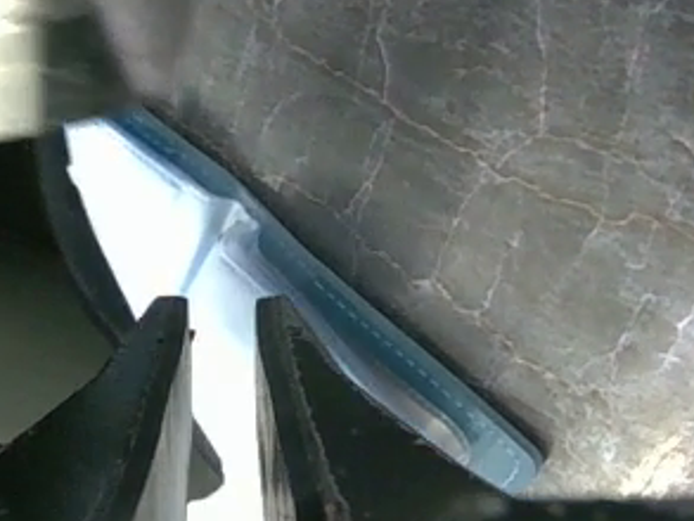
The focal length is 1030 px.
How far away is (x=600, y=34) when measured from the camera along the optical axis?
163mm

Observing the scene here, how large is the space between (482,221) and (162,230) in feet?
0.266

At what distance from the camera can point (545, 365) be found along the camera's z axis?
0.200 metres

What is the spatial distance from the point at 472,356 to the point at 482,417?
12mm

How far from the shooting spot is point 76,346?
172 mm

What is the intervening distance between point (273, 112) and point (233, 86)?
0.035 ft

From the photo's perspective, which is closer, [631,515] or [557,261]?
[631,515]

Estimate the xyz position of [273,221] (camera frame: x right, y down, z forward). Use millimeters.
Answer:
(-16, -9, 220)

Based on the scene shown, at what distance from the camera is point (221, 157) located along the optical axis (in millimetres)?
220

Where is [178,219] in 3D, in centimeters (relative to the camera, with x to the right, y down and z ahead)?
(-3.9, -1.0, 23.2)

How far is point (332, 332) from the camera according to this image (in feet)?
0.721

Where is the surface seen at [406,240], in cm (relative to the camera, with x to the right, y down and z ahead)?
(1.1, -0.4, 20.4)

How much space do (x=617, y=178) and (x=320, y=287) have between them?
0.068m

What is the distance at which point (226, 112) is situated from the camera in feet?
0.702

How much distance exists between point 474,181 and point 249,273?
0.063 m

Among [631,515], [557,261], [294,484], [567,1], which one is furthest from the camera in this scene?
[557,261]

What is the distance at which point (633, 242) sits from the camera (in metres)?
0.177

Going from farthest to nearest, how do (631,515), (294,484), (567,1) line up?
1. (567,1)
2. (294,484)
3. (631,515)

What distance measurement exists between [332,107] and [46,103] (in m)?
0.131

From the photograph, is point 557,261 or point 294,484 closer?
point 294,484

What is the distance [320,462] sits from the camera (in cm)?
8.7

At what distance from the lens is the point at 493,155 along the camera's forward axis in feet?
0.603
